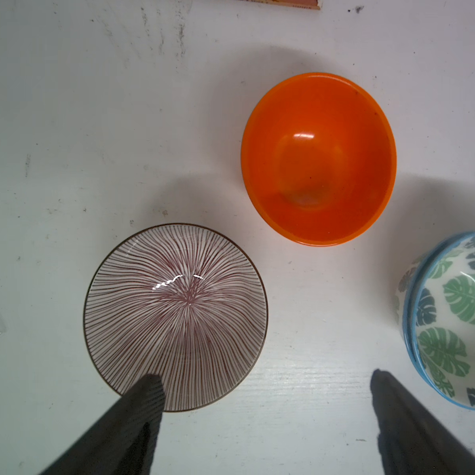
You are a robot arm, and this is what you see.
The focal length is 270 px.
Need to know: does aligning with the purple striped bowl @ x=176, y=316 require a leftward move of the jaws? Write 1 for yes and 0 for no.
1
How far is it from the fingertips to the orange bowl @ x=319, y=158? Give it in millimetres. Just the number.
181
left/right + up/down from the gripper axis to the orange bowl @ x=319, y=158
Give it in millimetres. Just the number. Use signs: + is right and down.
(44, -39)
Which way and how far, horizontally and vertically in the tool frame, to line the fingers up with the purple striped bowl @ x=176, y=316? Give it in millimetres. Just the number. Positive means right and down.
(-74, 64)
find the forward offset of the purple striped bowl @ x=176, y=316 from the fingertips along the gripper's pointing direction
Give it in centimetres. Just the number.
10.1
